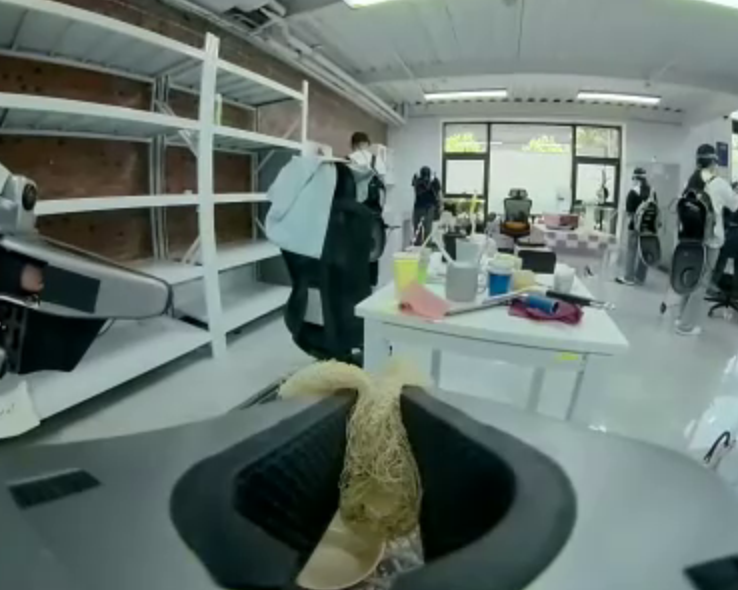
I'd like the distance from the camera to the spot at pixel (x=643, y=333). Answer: 2.02 m
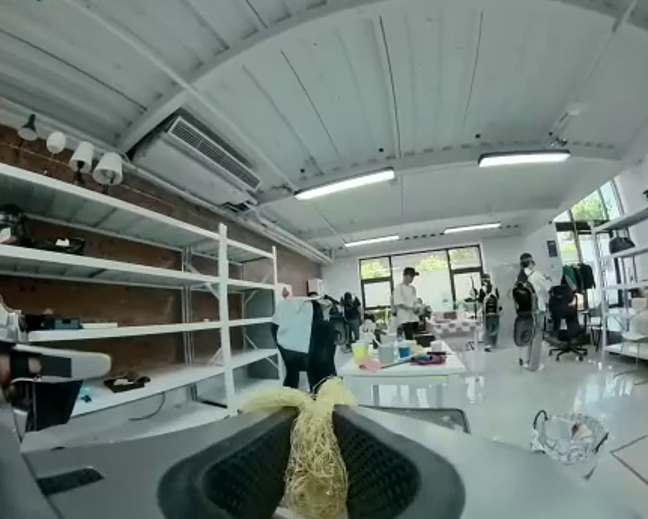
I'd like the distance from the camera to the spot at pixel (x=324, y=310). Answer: 1.57 m
